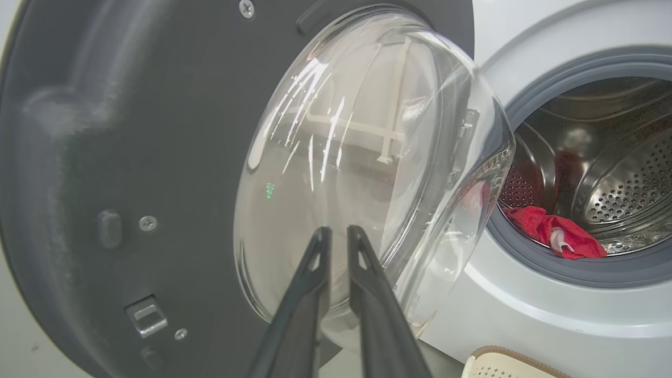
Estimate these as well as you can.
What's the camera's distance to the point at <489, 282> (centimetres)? 51.7 cm
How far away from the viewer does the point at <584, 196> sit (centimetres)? 66.1 cm
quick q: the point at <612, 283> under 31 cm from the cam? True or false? False
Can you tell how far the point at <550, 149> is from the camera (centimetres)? 68.3 cm
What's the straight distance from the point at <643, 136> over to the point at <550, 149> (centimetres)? 17.6 cm
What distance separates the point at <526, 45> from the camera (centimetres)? 37.0 cm
